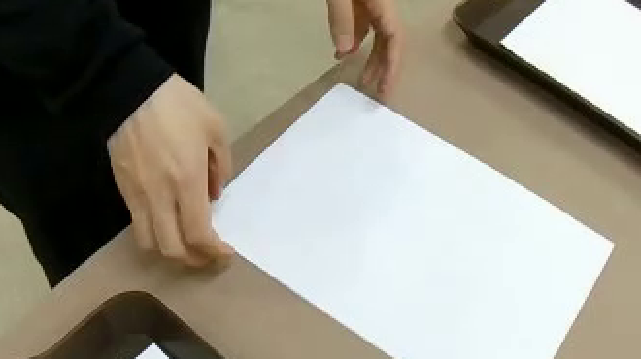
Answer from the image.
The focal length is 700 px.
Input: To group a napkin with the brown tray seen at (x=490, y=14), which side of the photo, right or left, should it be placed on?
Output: right
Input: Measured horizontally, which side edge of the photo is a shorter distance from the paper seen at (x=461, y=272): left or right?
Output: right
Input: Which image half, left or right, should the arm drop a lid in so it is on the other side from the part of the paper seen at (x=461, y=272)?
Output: left
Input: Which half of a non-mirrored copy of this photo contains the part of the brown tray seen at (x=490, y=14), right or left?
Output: right
